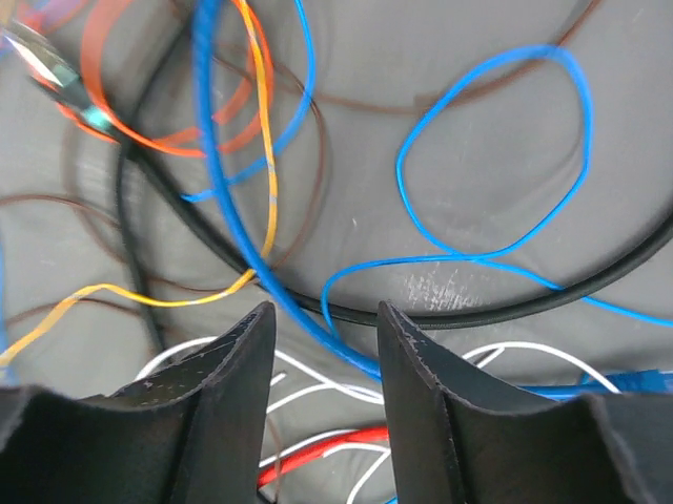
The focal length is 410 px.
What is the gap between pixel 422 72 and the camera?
165 millimetres

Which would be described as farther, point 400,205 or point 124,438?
point 400,205

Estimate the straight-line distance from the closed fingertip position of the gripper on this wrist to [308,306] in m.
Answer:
0.034

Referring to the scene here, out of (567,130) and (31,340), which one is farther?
(31,340)

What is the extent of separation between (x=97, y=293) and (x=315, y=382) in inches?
4.26

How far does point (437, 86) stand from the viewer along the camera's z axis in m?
0.166

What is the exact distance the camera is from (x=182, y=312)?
18.7cm

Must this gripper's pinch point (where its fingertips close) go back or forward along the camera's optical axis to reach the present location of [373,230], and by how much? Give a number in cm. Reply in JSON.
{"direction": "forward", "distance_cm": 2.9}

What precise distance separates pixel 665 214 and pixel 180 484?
8.02 inches

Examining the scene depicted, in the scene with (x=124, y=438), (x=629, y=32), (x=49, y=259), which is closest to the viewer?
(x=124, y=438)

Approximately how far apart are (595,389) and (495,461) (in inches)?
6.74

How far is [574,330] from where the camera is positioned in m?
0.183

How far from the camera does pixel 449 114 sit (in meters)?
0.168

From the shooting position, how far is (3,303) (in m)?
0.189

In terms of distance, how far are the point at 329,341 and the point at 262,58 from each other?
0.121 metres

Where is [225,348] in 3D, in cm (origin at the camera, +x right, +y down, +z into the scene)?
(-2.6, 2.2, 9.8)

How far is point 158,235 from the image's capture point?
0.592 ft

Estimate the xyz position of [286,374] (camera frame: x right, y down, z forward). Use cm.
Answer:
(-2.3, 5.5, 19.0)

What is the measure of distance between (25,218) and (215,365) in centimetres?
15.2

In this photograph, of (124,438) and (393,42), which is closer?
(124,438)

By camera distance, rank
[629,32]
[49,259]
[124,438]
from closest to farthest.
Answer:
[124,438] → [629,32] → [49,259]

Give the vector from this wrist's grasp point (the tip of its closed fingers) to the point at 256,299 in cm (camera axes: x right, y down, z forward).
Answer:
(-3.2, 0.0, 3.5)

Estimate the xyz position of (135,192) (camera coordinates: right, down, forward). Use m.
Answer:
(-0.087, -0.027, 0.177)

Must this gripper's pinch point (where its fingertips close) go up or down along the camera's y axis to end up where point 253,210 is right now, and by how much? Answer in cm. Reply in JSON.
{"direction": "up", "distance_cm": 3.9}

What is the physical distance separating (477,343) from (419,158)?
3.42 inches

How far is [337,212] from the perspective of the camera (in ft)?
0.579

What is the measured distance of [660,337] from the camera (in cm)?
18.2
